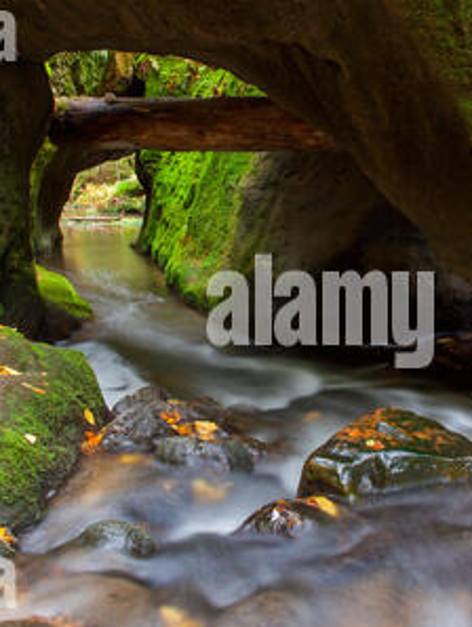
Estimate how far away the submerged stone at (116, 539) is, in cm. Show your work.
Edge pixels: (78, 534), (155, 549)
Real size ~ 35.3 cm
Size in the image = sqrt((155 - 78)**2 + (549 - 534)**2) = 78 px
Focal length ~ 580 px
Distance from the camera = focal length * real size / size in the image = 580 * 35.3 / 78 = 262.5 cm
